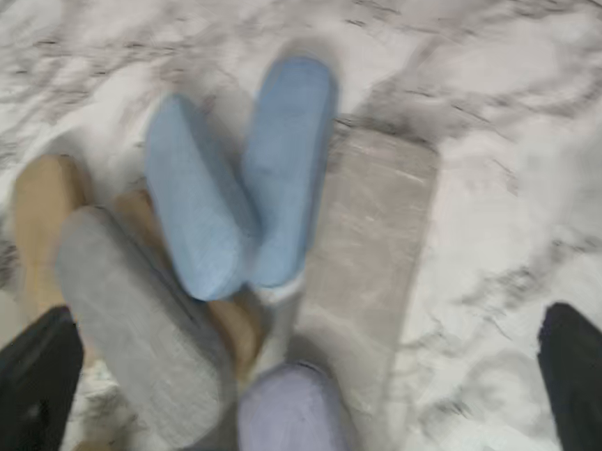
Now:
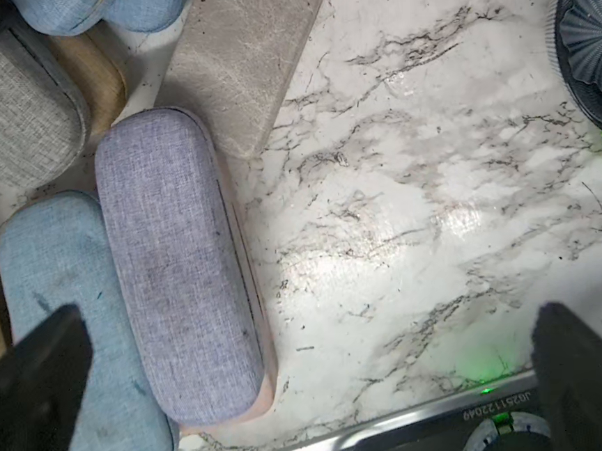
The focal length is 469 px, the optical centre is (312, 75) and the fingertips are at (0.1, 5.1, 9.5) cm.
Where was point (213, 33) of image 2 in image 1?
[331, 287]
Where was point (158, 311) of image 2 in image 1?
out of view
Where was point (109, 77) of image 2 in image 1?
[247, 330]
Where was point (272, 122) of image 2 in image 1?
[390, 370]
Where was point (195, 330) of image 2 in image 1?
out of view
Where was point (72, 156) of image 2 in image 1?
[221, 412]
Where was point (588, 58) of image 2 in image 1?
out of view
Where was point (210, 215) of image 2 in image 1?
out of view
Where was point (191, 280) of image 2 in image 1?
out of view
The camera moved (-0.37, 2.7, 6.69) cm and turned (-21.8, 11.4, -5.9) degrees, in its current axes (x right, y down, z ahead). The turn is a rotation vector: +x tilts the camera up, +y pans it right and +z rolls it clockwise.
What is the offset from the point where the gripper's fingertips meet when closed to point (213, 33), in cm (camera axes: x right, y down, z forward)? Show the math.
In image 1: (331, 287)
Lens distortion: small, but non-square pixels can throw off triangulation
Estimated depth ≈ 26.7 cm
Right of the camera ≈ -5.7 cm
Down from the camera ≈ -2.2 cm
From the fingertips = (right, down, depth) - fingertips = (-5.7, -2.2, 26.7) - (0.1, 5.1, 9.5) = (-5.8, -7.3, 17.2) cm
Between the fingers? no
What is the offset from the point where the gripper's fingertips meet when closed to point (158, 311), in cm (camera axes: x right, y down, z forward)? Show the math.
In image 1: out of view, so can't triangulate
Estimated depth ≈ 24.1 cm
Right of the camera ≈ -7.9 cm
Down from the camera ≈ 11.4 cm
From the fingertips = (right, down, depth) - fingertips = (-7.9, 11.4, 24.1) - (0.1, 5.1, 9.5) = (-8.0, 6.3, 14.6) cm
Between the fingers? no
